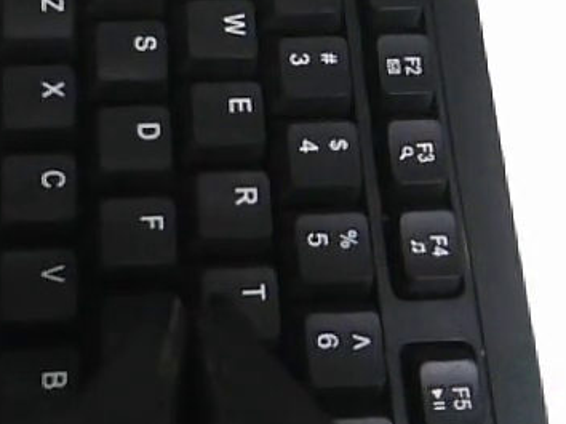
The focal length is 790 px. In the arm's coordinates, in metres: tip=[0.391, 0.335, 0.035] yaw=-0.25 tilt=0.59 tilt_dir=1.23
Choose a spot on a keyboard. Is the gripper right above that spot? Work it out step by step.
Keyboard: at (136, 61)
Spot straight below the gripper: (176, 387)
Gap right in the image: about -0.009 m
Gap up in the image: about 0.064 m
Image right, in the arm's axes = (cos(yaw), sin(yaw)) = (cos(-0.25), sin(-0.25)) = (0.969, -0.247)
Image up, in the arm's axes = (-sin(yaw), cos(yaw)) = (0.247, 0.969)
Move = gap right * image right + gap up * image up = -0.009 * (0.969, -0.247) + 0.064 * (0.247, 0.969) = (0.007, 0.064) m
Goal = tip + move = (0.391, 0.335) + (0.007, 0.064) = (0.398, 0.399) m
Length of the move = sqrt(0.007^2 + 0.064^2) = 0.064 m
Lined up (within 0.02 m)? 0.064 >= 0.02, so no
